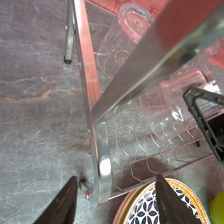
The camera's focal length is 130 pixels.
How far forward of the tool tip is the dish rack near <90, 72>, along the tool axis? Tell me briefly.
About 6.3 cm, forward only.

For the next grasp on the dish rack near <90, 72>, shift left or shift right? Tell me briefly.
Easy: left.

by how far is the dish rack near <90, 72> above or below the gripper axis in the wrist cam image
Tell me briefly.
6.0 cm up in the tool frame.

